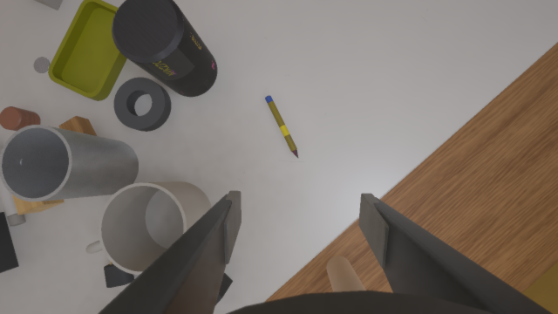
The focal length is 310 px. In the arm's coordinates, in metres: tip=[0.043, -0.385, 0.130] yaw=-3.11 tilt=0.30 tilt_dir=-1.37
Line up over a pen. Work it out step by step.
Pen: pixel (282, 125)
Going straight down, the gripper lands at: (299, 191)
Error right in the image ~ -0.022 m
Error up in the image ~ 0.079 m
Image right, in the arm's axes = (cos(yaw), sin(yaw)) = (cos(-3.11), sin(-3.11)) = (-1.000, -0.032)
Image up, in the arm's axes = (-sin(yaw), cos(yaw)) = (0.032, -1.000)
Move = error right * image right + error up * image up = -0.022 * (-1.000, -0.032) + 0.079 * (0.032, -1.000) = (0.025, -0.078) m
Target = tip + move = (0.043, -0.385) + (0.025, -0.078) = (0.068, -0.463) m
Distance to move = sqrt(0.025**2 + (-0.078)**2) = 0.082 m
Lined up to begin with (within 0.02 m)? 0.082 >= 0.02, so no
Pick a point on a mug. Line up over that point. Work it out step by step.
Mug: pixel (146, 221)
Going straight down, the gripper lands at: (299, 191)
Error right in the image ~ -0.186 m
Error up in the image ~ -0.041 m
Image right, in the arm's axes = (cos(yaw), sin(yaw)) = (cos(-3.11), sin(-3.11)) = (-1.000, -0.032)
Image up, in the arm's axes = (-sin(yaw), cos(yaw)) = (0.032, -1.000)
Move = error right * image right + error up * image up = -0.186 * (-1.000, -0.032) + (-0.041) * (0.032, -1.000) = (0.185, 0.047) m
Target = tip + move = (0.043, -0.385) + (0.185, 0.047) = (0.228, -0.338) m
Distance to move = sqrt(0.185**2 + 0.047**2) = 0.191 m
Lined up to begin with (within 0.02 m)? 0.191 >= 0.02, so no
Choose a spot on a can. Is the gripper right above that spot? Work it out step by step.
Can: pixel (164, 45)
Going straight down, the gripper lands at: (299, 191)
Error right in the image ~ -0.119 m
Error up in the image ~ 0.129 m
Image right, in the arm's axes = (cos(yaw), sin(yaw)) = (cos(-3.11), sin(-3.11)) = (-1.000, -0.032)
Image up, in the arm's axes = (-sin(yaw), cos(yaw)) = (0.032, -1.000)
Move = error right * image right + error up * image up = -0.119 * (-1.000, -0.032) + 0.129 * (0.032, -1.000) = (0.123, -0.125) m
Target = tip + move = (0.043, -0.385) + (0.123, -0.125) = (0.166, -0.510) m
Distance to move = sqrt(0.123**2 + (-0.125)**2) = 0.175 m
Lined up (within 0.02 m)? 0.175 >= 0.02, so no
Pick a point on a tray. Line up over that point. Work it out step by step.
Tray: pixel (89, 52)
Going straight down, the gripper lands at: (299, 191)
Error right in the image ~ -0.274 m
Error up in the image ~ 0.173 m
Image right, in the arm's axes = (cos(yaw), sin(yaw)) = (cos(-3.11), sin(-3.11)) = (-1.000, -0.032)
Image up, in the arm's axes = (-sin(yaw), cos(yaw)) = (0.032, -1.000)
Move = error right * image right + error up * image up = -0.274 * (-1.000, -0.032) + 0.173 * (0.032, -1.000) = (0.280, -0.164) m
Target = tip + move = (0.043, -0.385) + (0.280, -0.164) = (0.323, -0.549) m
Distance to move = sqrt(0.280**2 + (-0.164)**2) = 0.324 m
Lined up to begin with (within 0.02 m)? 0.324 >= 0.02, so no
